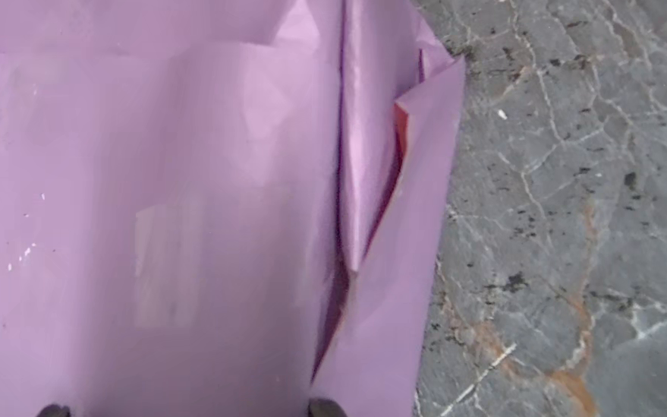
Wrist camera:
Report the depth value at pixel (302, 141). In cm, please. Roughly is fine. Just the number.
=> 8
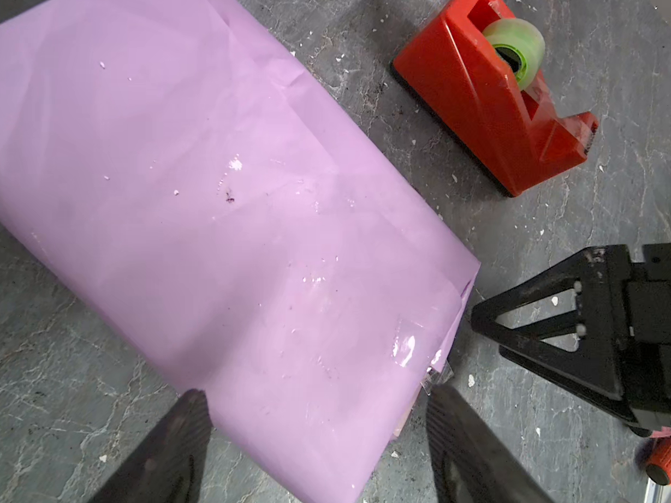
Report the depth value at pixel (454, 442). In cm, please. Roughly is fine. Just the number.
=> 9
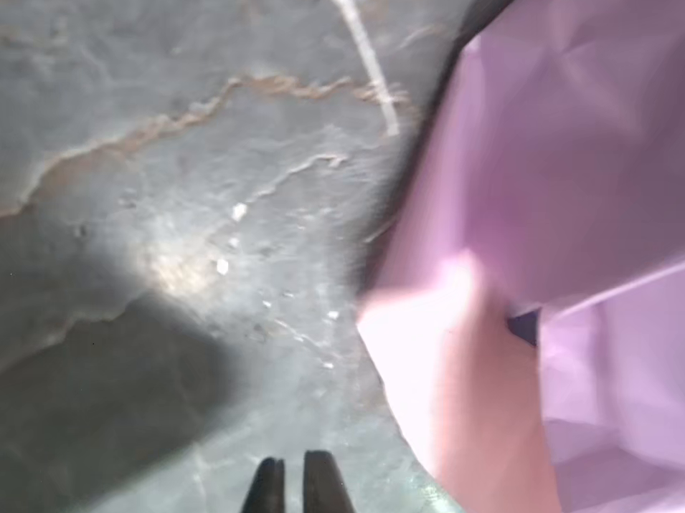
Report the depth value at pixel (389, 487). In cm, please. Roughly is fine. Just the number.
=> 19
